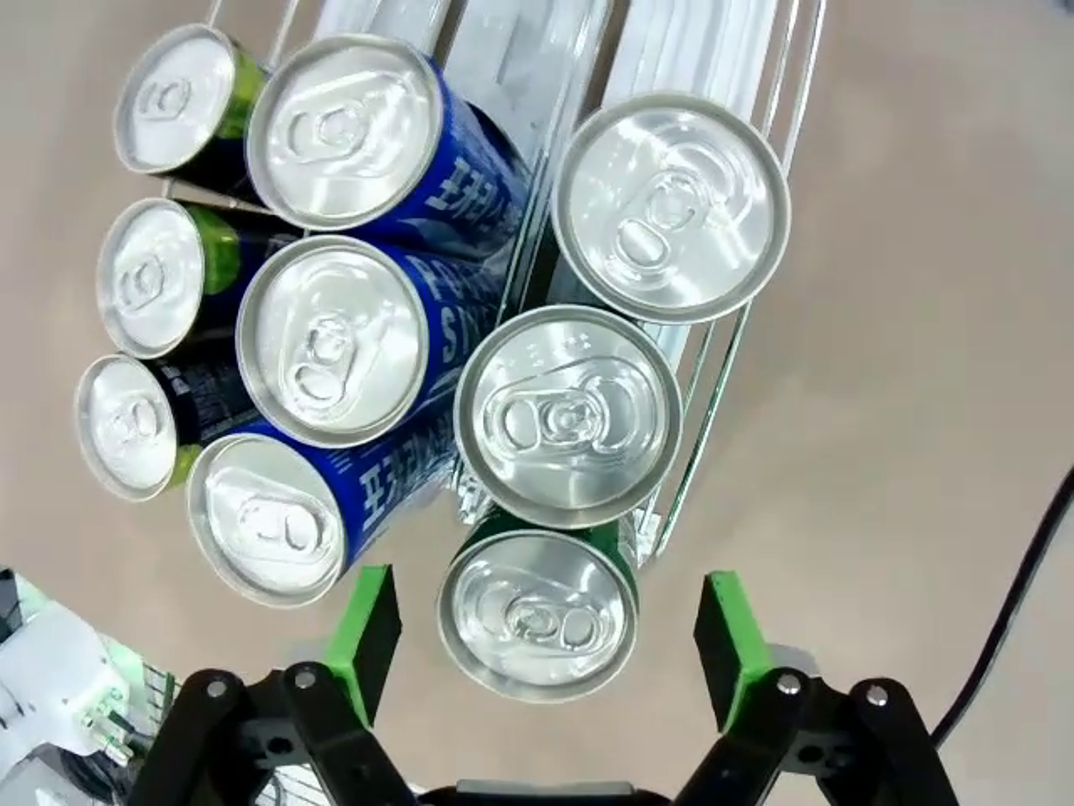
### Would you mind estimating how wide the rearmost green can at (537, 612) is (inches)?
~2.0 in

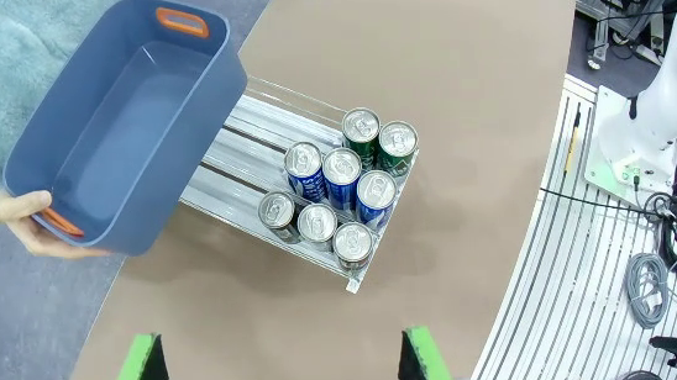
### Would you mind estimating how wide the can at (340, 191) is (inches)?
~1.6 in

